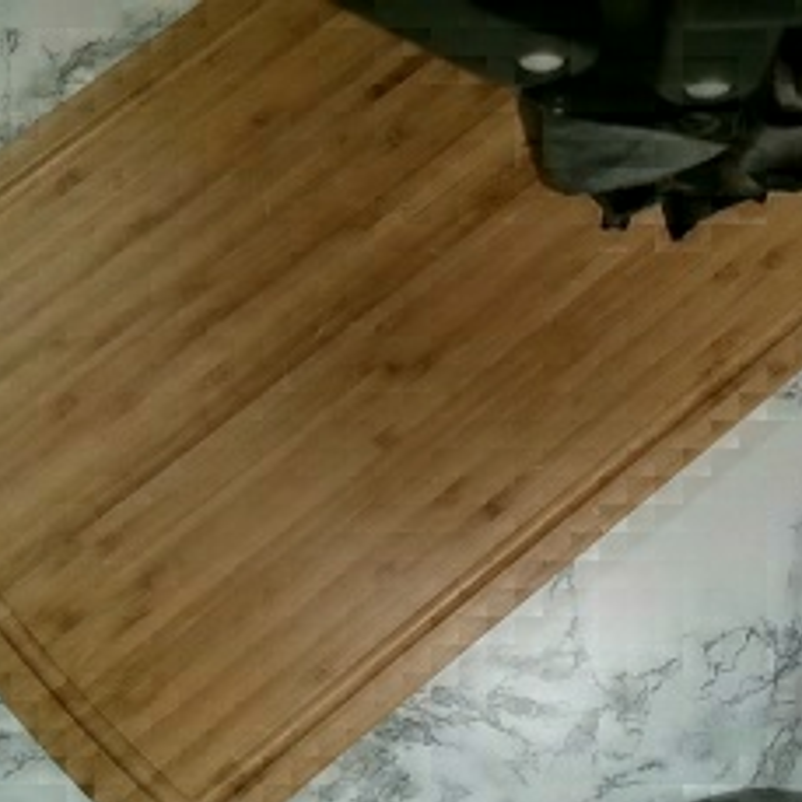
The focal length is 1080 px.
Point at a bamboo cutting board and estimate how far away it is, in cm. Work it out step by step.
Pixel: (299, 422)
Endpoints: (122, 64), (549, 575)
Span in the image = √((549 - 122)² + (575 - 64)²) = 666 px
Actual span ≈ 29.1 cm
Depth = focal length × actual span / span in the image = 1080 × 29.1 / 666 = 47.2 cm
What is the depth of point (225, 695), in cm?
43.2
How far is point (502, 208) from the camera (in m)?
0.47
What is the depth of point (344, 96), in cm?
47.6
